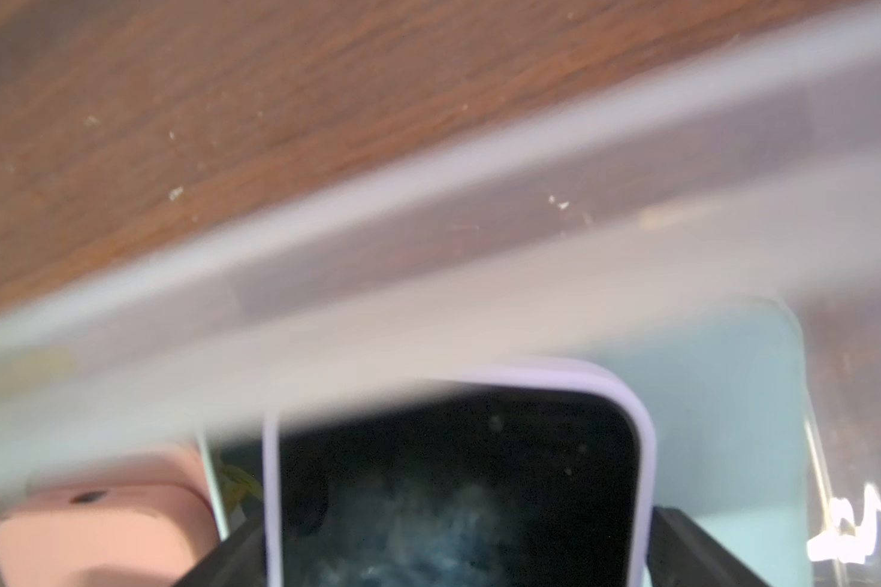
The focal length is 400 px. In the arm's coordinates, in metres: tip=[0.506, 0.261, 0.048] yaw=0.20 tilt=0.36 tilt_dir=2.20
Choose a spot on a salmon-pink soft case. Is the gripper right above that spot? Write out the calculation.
Salmon-pink soft case: at (91, 549)
Where the gripper would land: (459, 466)
Error right in the picture ≈ -0.109 m
Error up in the picture ≈ -0.023 m
Picture right, in the arm's axes = (cos(yaw), sin(yaw)) = (cos(0.20), sin(0.20)) = (0.980, 0.199)
Picture up, in the arm's axes = (-sin(yaw), cos(yaw)) = (-0.199, 0.980)
Move = error right * picture right + error up * picture up = -0.109 * (0.980, 0.199) + (-0.023) * (-0.199, 0.980) = (-0.102, -0.044) m
Goal = tip + move = (0.506, 0.261) + (-0.102, -0.044) = (0.404, 0.217) m
Distance to move = sqrt((-0.102)^2 + (-0.044)^2) = 0.111 m
Lined up (within 0.02 m)? 0.111 >= 0.02, so no
